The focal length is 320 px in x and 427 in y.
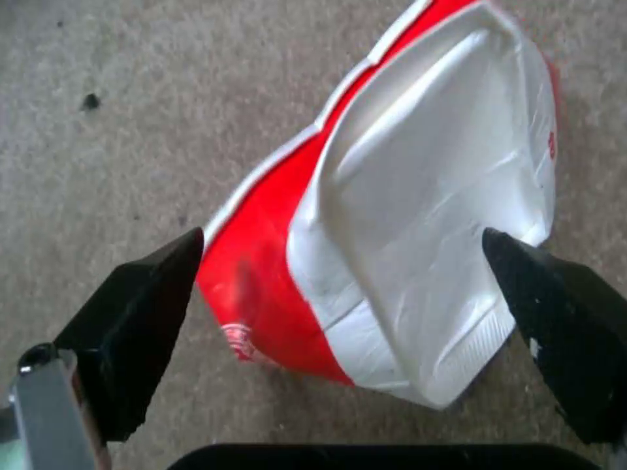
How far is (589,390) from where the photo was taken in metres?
0.076
